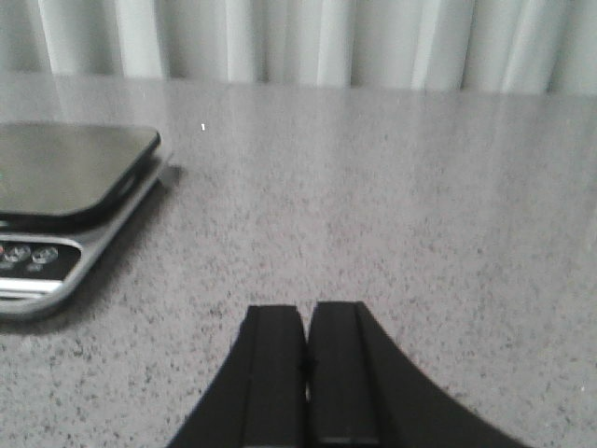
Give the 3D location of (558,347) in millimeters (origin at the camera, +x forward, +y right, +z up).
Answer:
(224, 127, -65)

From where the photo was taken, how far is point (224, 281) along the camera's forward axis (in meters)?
0.262

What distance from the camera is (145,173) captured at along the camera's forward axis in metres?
0.333

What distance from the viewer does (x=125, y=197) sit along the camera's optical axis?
29.8 centimetres

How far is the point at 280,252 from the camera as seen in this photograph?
0.948ft

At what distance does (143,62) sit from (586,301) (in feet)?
2.045

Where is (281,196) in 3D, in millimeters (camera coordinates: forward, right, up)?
(357, -11, 13)

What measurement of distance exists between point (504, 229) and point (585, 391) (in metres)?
0.140

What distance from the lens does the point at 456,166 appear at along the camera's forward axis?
41.8cm

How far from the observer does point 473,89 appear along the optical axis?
0.676 meters

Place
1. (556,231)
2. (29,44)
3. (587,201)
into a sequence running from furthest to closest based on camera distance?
1. (29,44)
2. (587,201)
3. (556,231)

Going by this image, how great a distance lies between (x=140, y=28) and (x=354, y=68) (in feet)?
1.014

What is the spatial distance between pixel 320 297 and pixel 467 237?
0.399 ft

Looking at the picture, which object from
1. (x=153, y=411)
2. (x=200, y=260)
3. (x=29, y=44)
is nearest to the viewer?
(x=153, y=411)

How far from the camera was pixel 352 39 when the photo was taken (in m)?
0.648

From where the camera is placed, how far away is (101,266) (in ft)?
0.889

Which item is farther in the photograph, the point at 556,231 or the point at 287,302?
the point at 556,231

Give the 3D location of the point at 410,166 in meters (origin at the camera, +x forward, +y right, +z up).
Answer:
(0.415, 0.104, 0.042)

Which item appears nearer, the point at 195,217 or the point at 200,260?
the point at 200,260

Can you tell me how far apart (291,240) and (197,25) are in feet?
1.555

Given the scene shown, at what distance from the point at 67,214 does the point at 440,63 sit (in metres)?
0.558

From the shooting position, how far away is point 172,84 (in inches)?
25.64

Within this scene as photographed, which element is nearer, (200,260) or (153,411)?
(153,411)
